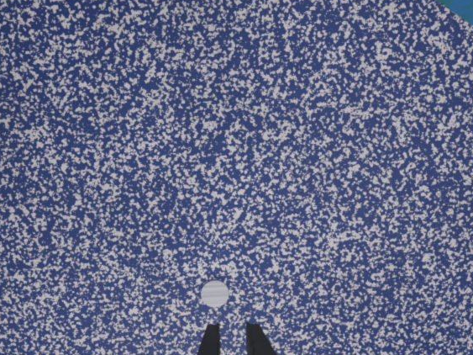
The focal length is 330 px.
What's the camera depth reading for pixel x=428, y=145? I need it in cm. 22.2 centimetres
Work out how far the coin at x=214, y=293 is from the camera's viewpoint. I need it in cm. 23.2 centimetres
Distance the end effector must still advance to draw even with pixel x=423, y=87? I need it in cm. 6.9 centimetres
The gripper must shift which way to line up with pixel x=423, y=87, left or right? Right
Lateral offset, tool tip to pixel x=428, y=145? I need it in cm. Right: 13.4 centimetres
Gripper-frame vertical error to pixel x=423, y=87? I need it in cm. Up: 12.9 centimetres
